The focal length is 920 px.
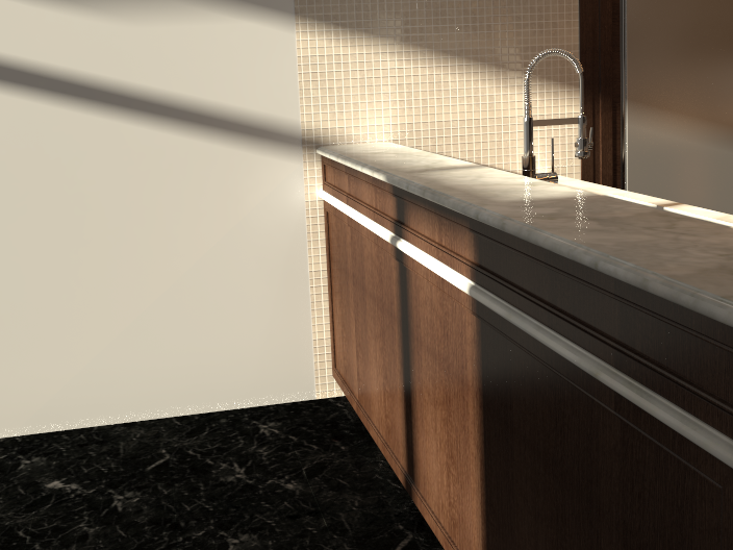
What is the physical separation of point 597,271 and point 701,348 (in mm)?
282

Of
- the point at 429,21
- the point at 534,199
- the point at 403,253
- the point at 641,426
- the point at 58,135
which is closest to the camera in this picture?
the point at 641,426

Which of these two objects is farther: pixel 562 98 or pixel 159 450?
pixel 562 98

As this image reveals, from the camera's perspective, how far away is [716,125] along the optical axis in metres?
4.21

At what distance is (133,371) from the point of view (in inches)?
150

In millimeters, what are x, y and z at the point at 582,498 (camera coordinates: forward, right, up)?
(1699, 389, -401)

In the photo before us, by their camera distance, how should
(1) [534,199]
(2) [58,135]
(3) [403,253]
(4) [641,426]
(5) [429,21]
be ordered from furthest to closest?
(5) [429,21] → (2) [58,135] → (3) [403,253] → (1) [534,199] → (4) [641,426]

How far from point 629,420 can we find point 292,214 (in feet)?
8.25

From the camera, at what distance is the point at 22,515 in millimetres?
3080

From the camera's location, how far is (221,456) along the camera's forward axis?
137 inches

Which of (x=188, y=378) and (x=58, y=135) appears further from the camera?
(x=188, y=378)

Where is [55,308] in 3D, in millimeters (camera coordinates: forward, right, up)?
(3686, -1250, -136)

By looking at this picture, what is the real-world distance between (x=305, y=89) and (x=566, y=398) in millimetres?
2334

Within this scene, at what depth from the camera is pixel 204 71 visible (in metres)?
3.63

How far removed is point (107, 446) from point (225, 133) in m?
1.32

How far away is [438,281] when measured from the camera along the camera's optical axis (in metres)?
2.38

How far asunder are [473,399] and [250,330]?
1.82 m

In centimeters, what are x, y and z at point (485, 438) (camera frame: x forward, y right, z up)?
(218, 28, -38)

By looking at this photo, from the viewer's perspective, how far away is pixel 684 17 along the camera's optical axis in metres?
4.07

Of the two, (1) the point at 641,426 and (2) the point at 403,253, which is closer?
(1) the point at 641,426

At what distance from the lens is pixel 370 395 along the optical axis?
3361 mm

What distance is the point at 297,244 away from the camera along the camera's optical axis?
152 inches

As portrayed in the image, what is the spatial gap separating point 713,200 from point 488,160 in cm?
113
